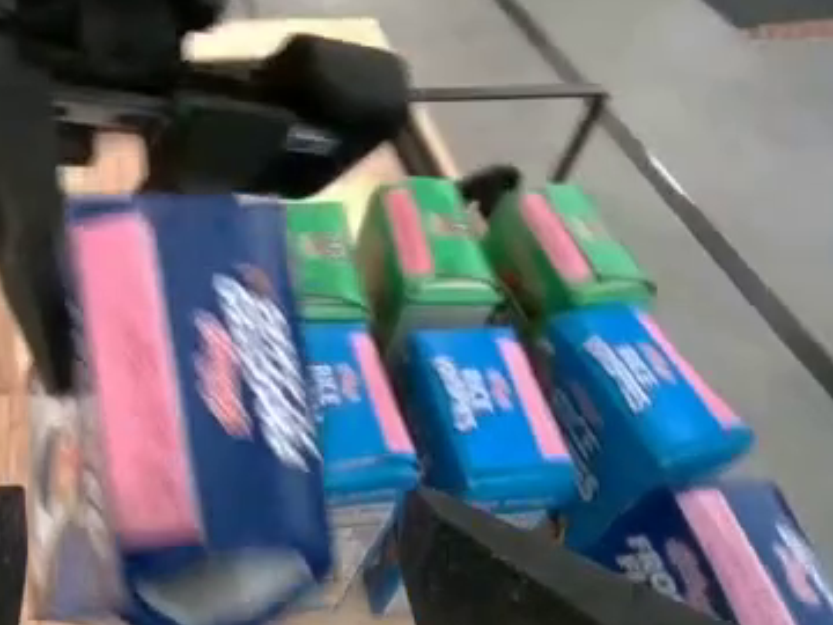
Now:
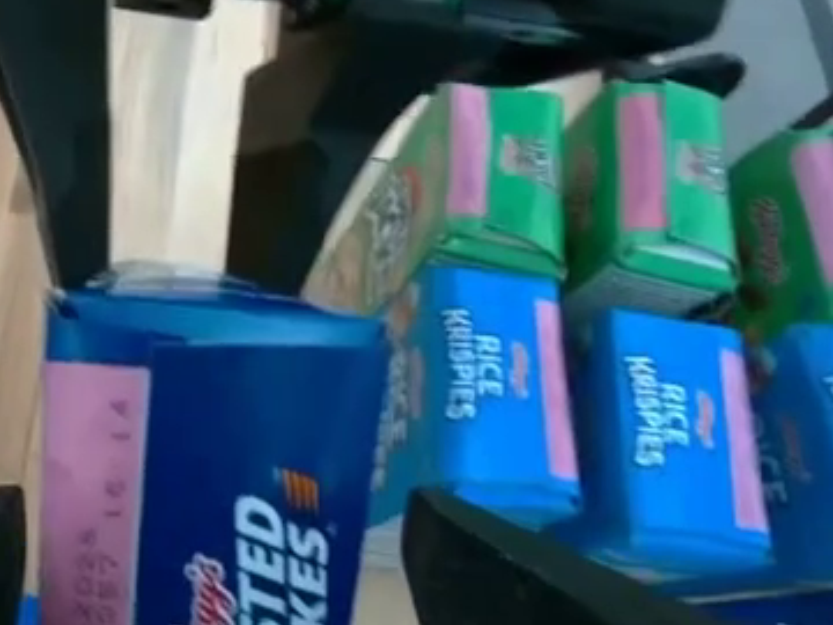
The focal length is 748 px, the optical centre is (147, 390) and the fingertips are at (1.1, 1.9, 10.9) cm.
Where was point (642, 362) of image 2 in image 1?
[441, 359]
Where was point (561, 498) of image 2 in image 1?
[405, 467]
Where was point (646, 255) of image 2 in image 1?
[428, 291]
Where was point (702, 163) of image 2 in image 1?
[450, 223]
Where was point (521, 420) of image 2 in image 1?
[358, 417]
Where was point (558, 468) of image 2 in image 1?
[396, 445]
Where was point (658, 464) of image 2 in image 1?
[473, 427]
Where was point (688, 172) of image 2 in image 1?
[443, 231]
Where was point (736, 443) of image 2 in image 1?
[529, 401]
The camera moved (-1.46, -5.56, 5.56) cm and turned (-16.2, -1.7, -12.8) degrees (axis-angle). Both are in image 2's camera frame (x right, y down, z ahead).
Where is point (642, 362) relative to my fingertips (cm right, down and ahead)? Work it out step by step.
Match in image 1: (441, 359)
Lens distortion: small
With the camera's turn undone = (441, 359) rotated by (16.2, 1.7, 12.8) degrees = (503, 213)
Shift in y = 213 − 362 = -149 px
Pixels from centre = 213 − 390 = -177 px
Depth = (focal length × move down − pixels from centre × move ahead) ÷ shift = (748 × (-5.56) − (-177) × 5.56) ÷ (-149) = (-4158.88 − (-984.12)) ÷ (-149) = -3174.76 ÷ (-149) = 21.3 cm
Right of the camera = (x − centre x) × depth ÷ focal length = (642 − 147) × 21.3 ÷ 748 = 14.1 cm
Down from the camera = (y − centre y) × depth ÷ focal length = (362 − 390) × 21.3 ÷ 748 = -0.8 cm
Offset = (right, down, depth) − fingertips = (14.1, -0.8, 21.3) − (1.1, 1.9, 10.9) = (13.0, -2.7, 10.4) cm
Is that point where the fingertips would close? no
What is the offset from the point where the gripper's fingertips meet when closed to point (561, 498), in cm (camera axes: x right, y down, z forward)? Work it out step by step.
Match in image 1: (405, 467)
Lens distortion: small
With the camera's turn undone = (405, 467) rotated by (16.2, 1.7, 12.8) degrees = (430, 314)
Shift in y = 314 − 498 = -184 px
Pixels from centre = 314 − 390 = -76 px
Depth = (focal length × move down − pixels from centre × move ahead) ÷ shift = (748 × (-5.56) − (-76) × 5.56) ÷ (-184) = (-4158.88 − (-422.56)) ÷ (-184) = -3736.32 ÷ (-184) = 20.3 cm
Right of the camera = (x − centre x) × depth ÷ focal length = (561 − 147) × 20.3 ÷ 748 = 11.2 cm
Down from the camera = (y − centre y) × depth ÷ focal length = (498 − 390) × 20.3 ÷ 748 = 2.9 cm
Offset = (right, down, depth) − fingertips = (11.2, 2.9, 20.3) − (1.1, 1.9, 10.9) = (10.1, 1.0, 9.4) cm
Is that point where the fingertips would close? no
